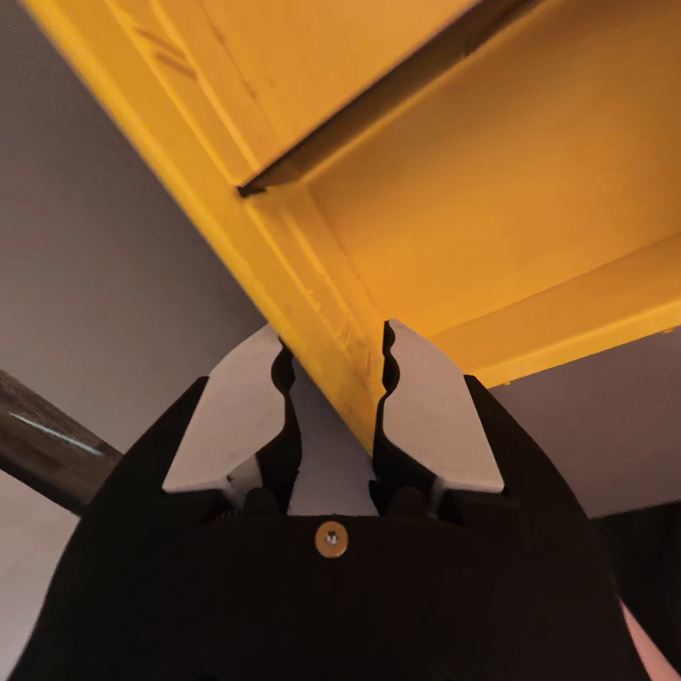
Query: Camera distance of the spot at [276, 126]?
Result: About 14.9 cm
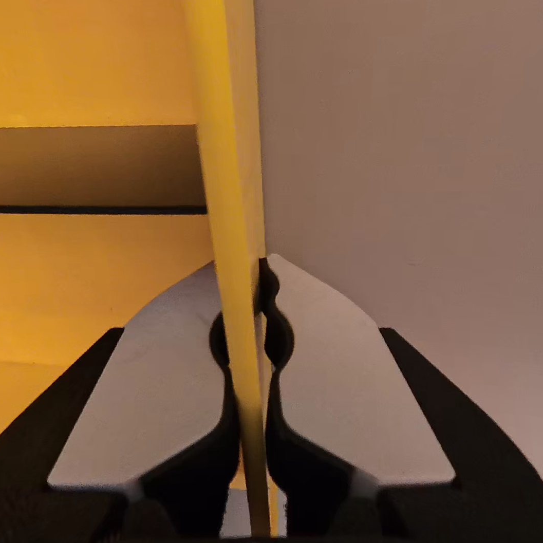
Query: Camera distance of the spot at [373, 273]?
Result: About 17.6 cm
